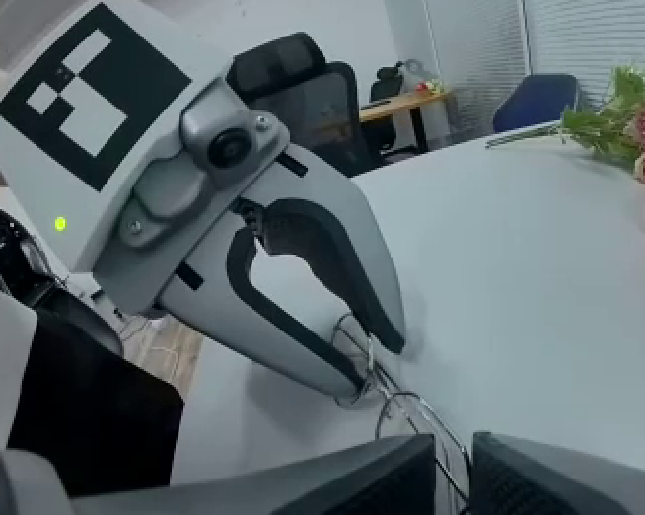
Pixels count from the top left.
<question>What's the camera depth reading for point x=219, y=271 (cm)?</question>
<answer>around 14 cm</answer>
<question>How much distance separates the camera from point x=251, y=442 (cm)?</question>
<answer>around 17 cm</answer>
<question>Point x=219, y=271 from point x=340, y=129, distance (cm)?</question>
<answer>around 108 cm</answer>
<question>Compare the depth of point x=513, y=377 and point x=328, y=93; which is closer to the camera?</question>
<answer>point x=513, y=377</answer>
